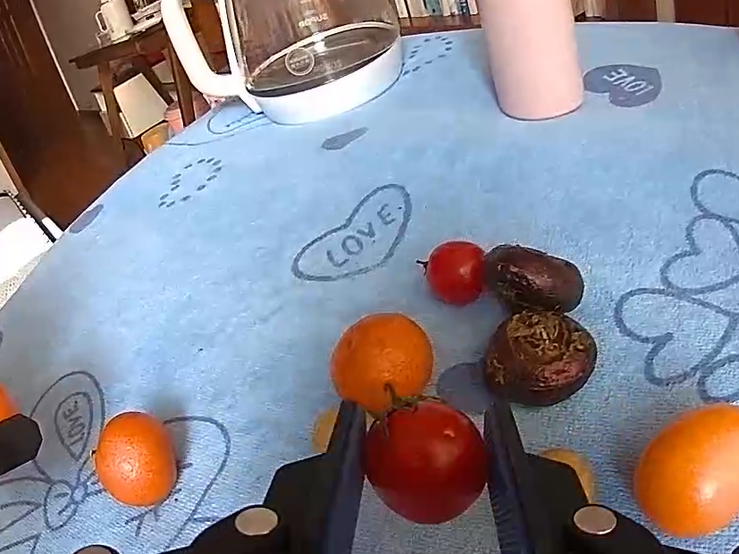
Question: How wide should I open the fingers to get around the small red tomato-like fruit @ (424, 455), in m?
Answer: 0.026

